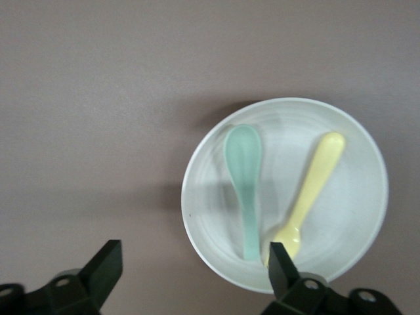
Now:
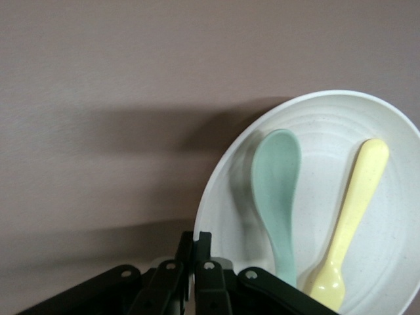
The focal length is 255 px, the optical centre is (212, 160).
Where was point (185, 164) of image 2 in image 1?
[194, 137]
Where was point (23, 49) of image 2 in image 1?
[97, 65]
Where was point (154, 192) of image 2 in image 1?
[173, 155]
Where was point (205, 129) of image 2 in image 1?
[207, 113]
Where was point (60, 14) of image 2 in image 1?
[117, 42]
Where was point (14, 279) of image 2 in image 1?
[93, 203]
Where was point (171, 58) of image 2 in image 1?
[184, 65]
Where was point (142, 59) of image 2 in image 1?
[165, 67]
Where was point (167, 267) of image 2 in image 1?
on the gripper
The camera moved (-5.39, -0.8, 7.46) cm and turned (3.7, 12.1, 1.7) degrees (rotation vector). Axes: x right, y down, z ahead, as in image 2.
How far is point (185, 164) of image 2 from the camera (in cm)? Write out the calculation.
Same point in image 1: (194, 137)
Lens distortion: small
With the camera's turn undone = (194, 137) rotated by (-3.7, -12.1, -1.7) degrees = (138, 154)
Shift in x = 138 - 185 = -47 px
Pixels from centre = 138 - 212 = -74 px
Depth = (focal length × move right - pixels from centre × move ahead) / shift = (255 × (-5.39) - (-74) × 7.46) / (-47) = (-1374.45 - (-552.04)) / (-47) = -822.41 / (-47) = 17.5 cm
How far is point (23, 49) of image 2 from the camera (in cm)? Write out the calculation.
Same point in image 1: (97, 65)
Lens distortion: small
With the camera's turn undone = (97, 65) rotated by (-3.7, -12.1, -1.7) degrees = (25, 77)
Shift in y = 77 - 49 = 28 px
Pixels from centre = 77 - 160 = -83 px
Depth = (focal length × move down - pixels from centre × move ahead) / shift = (255 × (-0.8) - (-83) × 7.46) / 28 = (-204 - (-619.18)) / 28 = 415.18 / 28 = 14.8 cm
